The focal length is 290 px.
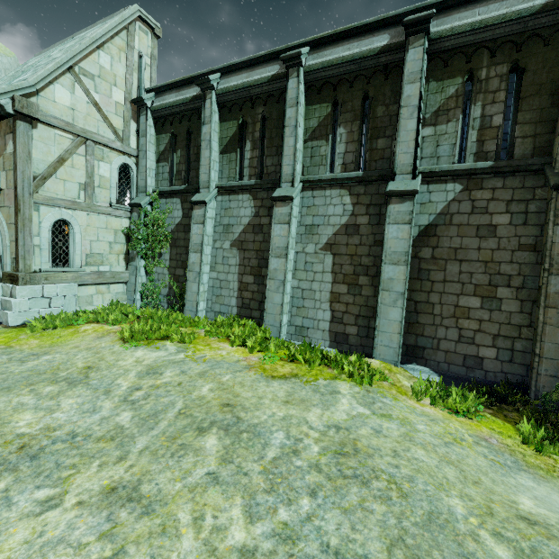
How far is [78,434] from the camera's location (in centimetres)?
456

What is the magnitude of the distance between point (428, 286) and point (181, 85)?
12.6 m

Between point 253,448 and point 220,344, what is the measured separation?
4.70m

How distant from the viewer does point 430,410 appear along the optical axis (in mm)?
5977

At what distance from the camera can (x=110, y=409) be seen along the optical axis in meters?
5.24

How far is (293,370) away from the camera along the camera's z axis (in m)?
6.82

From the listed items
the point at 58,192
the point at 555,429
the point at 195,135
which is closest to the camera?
the point at 555,429

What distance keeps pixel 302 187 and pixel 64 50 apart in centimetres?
1189

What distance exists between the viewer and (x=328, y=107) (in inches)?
377

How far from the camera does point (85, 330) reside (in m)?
9.42

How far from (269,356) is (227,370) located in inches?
49.8

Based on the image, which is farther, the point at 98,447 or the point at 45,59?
the point at 45,59

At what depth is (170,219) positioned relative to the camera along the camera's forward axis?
12888mm

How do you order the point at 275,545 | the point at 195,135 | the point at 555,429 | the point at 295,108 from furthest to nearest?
the point at 195,135 > the point at 295,108 > the point at 555,429 > the point at 275,545

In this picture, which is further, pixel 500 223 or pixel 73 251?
pixel 73 251

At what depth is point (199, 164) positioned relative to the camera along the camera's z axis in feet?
40.0

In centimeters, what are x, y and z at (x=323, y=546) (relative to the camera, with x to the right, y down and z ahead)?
(41, 250, 268)

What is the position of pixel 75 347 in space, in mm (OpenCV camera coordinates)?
(-5892, 1973, 8285)

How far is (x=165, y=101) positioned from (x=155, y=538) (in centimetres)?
1492

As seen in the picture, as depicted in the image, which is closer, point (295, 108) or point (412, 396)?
point (412, 396)

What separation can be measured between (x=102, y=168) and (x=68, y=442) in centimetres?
1129

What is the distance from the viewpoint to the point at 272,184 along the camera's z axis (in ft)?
34.6

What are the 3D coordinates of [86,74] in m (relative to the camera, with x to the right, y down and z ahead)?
(-7.50, -7.99, 11.24)
